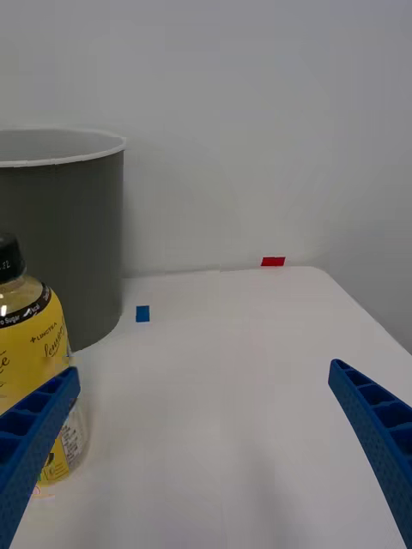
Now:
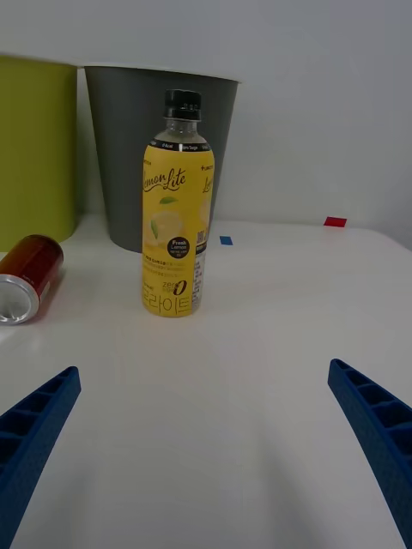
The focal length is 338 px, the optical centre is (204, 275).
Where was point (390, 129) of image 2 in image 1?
[322, 162]
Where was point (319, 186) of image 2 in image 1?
[250, 228]
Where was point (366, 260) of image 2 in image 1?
[301, 321]
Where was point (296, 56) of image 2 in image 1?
[202, 92]
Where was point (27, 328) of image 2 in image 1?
out of view
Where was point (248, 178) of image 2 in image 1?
[167, 229]
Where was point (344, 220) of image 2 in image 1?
[282, 259]
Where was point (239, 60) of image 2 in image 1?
[132, 102]
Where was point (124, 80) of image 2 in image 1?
out of view
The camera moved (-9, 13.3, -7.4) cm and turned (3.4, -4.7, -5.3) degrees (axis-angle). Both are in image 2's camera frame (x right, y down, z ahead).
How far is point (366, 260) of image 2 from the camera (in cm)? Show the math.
Match in image 1: (301, 321)
Lens distortion: small
With the camera's turn undone = (301, 321) rotated by (-3.4, 4.7, 5.3) degrees = (327, 354)
Disparity in y = 354 − 260 = 94 px
Pixels from centre = 354 − 275 = 79 px
Depth = (focal length × move down − pixels from centre × move ahead) / disparity = (338 × 13.3 − 79 × (-7.4)) / 94 = (4495.4 − (-584.6)) / 94 = 5080 / 94 = 54.0 cm
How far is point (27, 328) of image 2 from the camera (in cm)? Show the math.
Match in image 1: out of view, so can't triangulate
Depth by eye ≈ 31.2 cm
